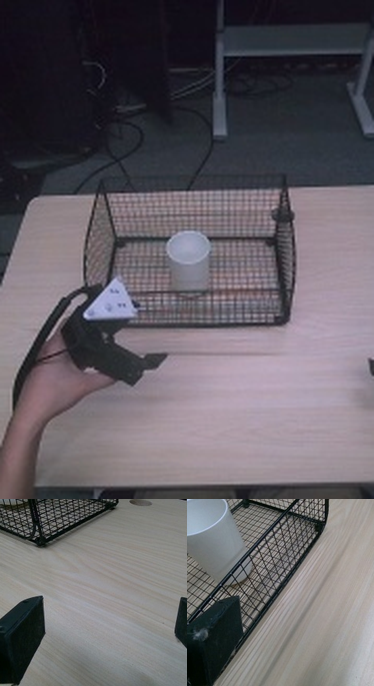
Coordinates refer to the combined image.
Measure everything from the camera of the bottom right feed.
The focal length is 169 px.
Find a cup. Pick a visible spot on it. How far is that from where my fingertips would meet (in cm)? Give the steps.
Where the fingertips would meet: pixel (313, 602), depth ≈ 11.2 cm
Cup: pixel (206, 537), depth ≈ 17.4 cm
Forward = object depth − fingertip depth = 17.4 − 11.2 = 6.2 cm
Right of the fingertips ≈ -10.5 cm
Down from the fingertips ≈ -6.3 cm
Distance = √(forward² + right² + down²) = √(6.2² + (-10.5)² + (-6.3)²) = 13.7 cm
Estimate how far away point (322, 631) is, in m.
0.219
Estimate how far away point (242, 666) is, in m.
0.205
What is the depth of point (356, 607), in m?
0.232
